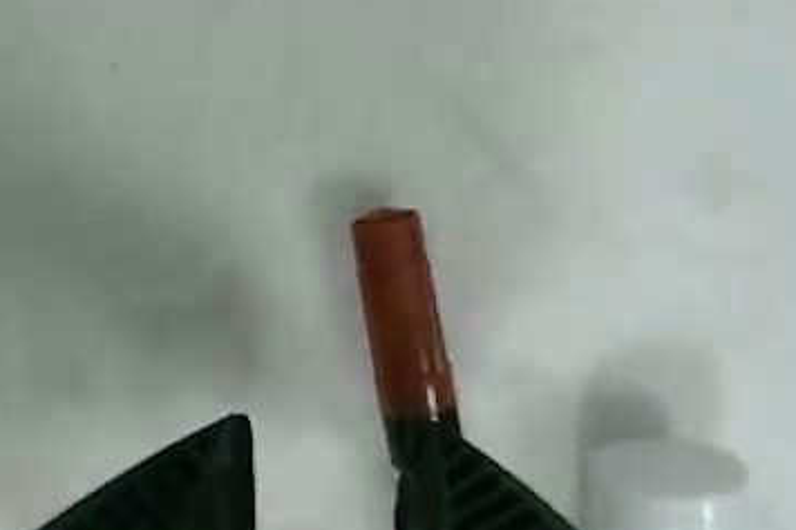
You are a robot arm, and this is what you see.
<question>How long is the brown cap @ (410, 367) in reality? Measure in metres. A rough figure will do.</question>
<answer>0.03</answer>
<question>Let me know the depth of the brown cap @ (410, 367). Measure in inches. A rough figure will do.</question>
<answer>5</answer>
